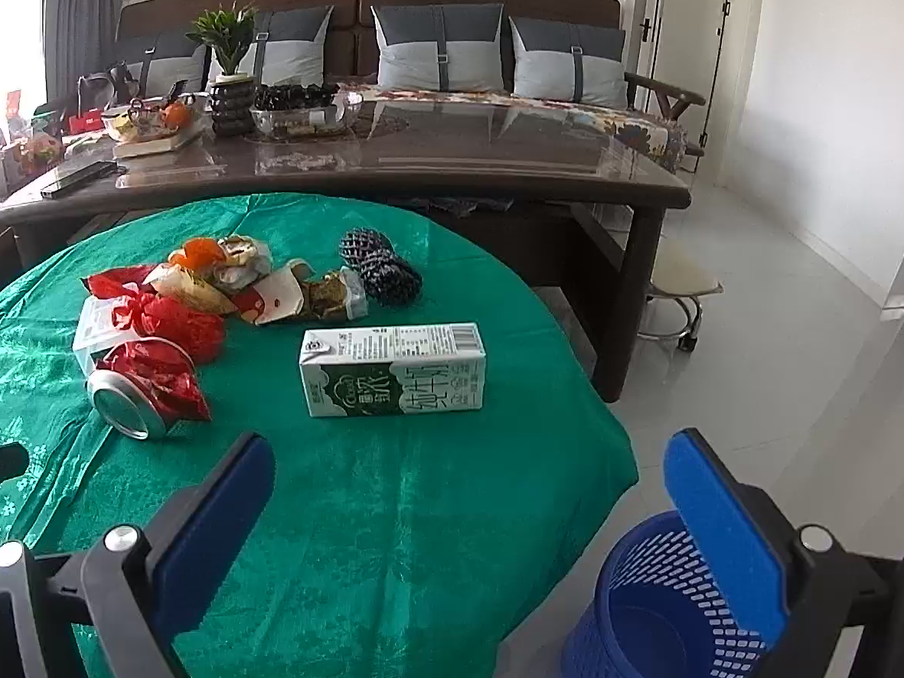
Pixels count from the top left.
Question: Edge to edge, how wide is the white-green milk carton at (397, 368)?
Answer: 0.058 meters.

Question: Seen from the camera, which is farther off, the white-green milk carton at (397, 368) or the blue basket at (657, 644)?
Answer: The blue basket.

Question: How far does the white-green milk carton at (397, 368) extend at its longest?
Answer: 0.116 meters.

